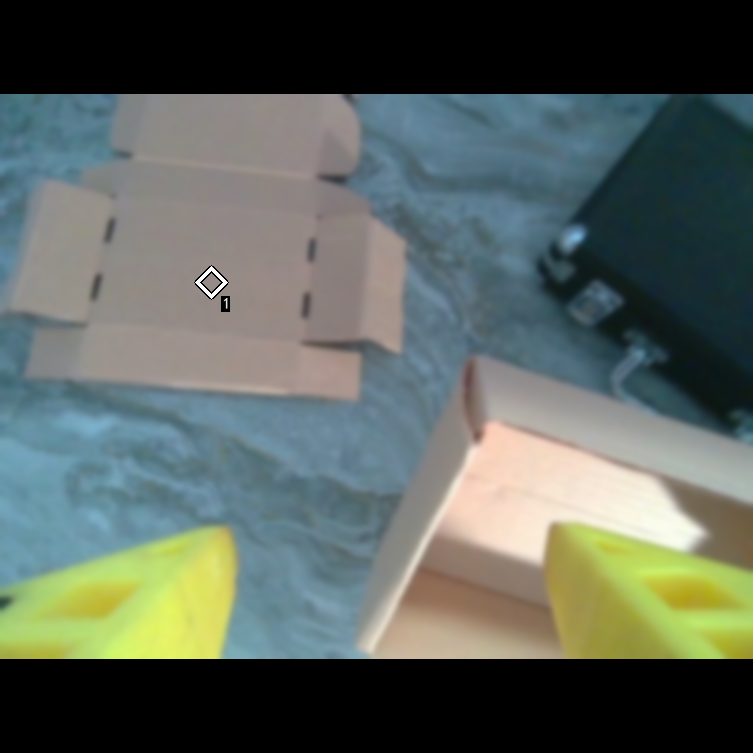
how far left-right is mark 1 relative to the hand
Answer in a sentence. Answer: That's 12.6 centimetres left.
